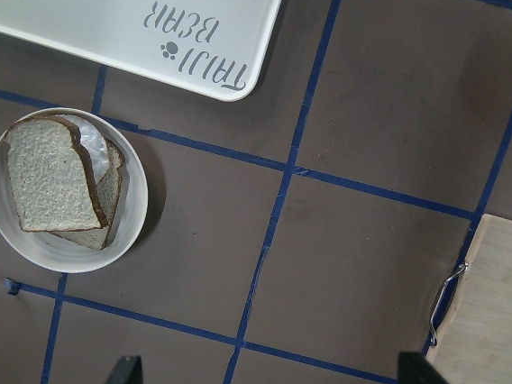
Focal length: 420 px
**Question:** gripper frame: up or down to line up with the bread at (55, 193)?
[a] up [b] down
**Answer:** a

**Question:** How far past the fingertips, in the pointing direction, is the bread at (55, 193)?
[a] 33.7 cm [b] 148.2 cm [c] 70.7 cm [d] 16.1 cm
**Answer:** a

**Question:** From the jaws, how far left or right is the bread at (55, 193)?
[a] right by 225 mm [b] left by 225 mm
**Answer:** b

